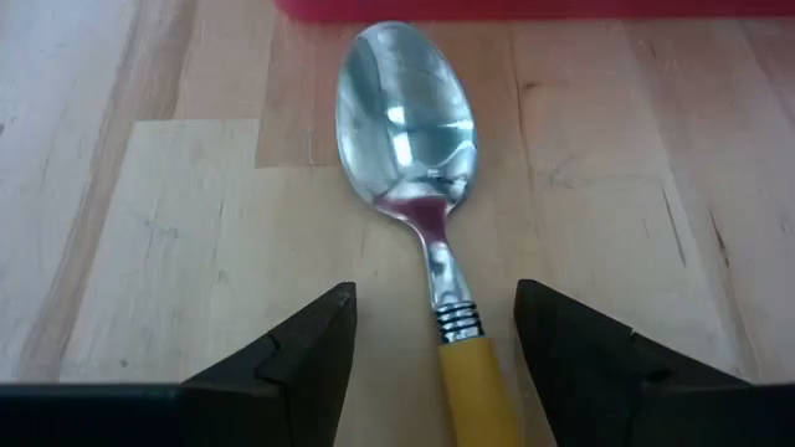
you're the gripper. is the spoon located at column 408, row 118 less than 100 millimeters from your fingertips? yes
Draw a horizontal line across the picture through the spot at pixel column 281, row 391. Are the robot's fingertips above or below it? above
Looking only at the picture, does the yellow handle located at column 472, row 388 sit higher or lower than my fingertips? lower
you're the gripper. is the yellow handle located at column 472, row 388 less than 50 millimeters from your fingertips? yes
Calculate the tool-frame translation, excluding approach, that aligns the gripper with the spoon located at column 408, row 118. left: 8 millimeters / up: 45 millimeters
